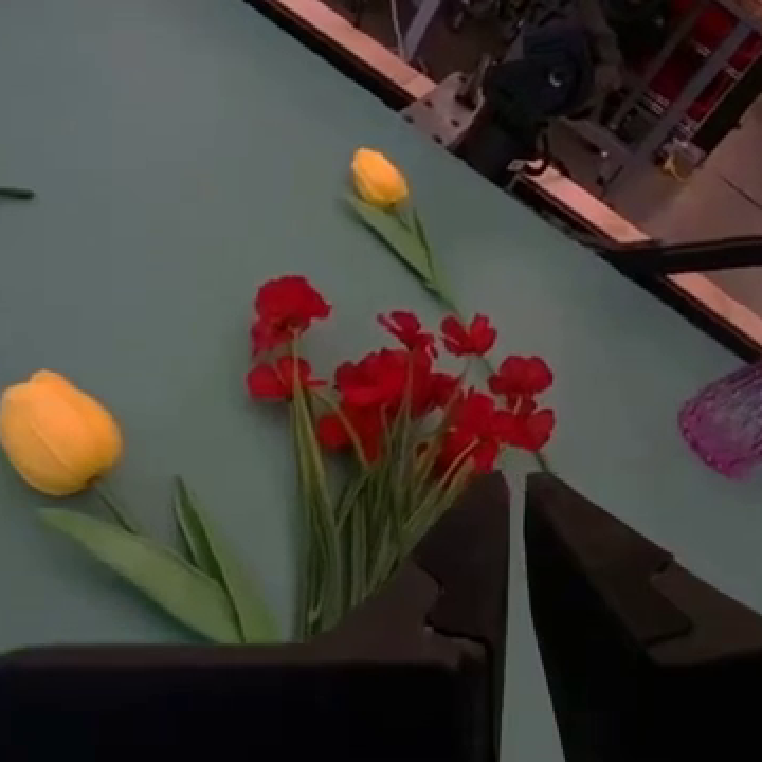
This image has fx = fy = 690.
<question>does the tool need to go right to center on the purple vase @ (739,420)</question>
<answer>Yes.</answer>
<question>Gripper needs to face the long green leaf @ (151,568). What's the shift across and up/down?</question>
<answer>12.4 centimetres left, then 9.5 centimetres down.</answer>
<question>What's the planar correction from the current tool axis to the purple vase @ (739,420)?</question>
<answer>19.7 centimetres right, then 13.8 centimetres down.</answer>
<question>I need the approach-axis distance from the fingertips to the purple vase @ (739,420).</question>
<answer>Approximately 36.8 centimetres.</answer>
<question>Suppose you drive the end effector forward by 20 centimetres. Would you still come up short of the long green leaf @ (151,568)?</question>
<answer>No.</answer>
